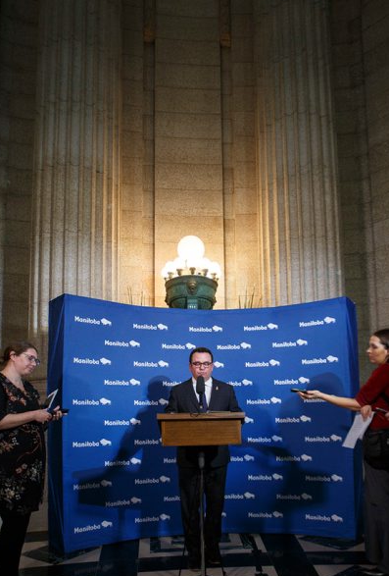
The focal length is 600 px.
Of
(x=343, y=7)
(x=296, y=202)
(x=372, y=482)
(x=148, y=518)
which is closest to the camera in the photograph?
(x=372, y=482)

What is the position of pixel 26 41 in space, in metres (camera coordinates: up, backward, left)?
(3.92, -9.56, 2.67)

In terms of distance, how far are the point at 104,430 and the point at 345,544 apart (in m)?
2.28

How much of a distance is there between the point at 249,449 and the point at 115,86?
5.77 m

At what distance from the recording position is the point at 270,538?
530 cm

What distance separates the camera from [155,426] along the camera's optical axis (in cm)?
560

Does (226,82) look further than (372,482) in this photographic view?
Yes

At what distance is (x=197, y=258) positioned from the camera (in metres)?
8.33

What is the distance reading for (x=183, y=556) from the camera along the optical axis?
4547 mm

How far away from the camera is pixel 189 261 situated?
8.31m

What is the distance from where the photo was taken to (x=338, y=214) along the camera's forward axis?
27.7 ft

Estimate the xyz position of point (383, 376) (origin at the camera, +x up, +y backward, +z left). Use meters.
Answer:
(-0.61, -4.12, -1.31)

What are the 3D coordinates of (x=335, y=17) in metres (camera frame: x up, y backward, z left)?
(4.62, -10.14, -2.41)

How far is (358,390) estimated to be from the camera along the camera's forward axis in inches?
218

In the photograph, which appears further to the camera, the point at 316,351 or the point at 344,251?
the point at 344,251

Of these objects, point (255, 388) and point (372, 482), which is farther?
point (255, 388)

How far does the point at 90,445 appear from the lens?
5252 millimetres

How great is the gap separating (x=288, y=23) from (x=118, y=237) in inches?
166

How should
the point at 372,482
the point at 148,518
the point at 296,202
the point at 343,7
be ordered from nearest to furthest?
the point at 372,482 → the point at 148,518 → the point at 296,202 → the point at 343,7

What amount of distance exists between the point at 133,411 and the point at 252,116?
6.15m

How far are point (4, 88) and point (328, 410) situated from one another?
7.08m

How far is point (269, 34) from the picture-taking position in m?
9.21

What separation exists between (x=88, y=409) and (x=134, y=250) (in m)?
4.29
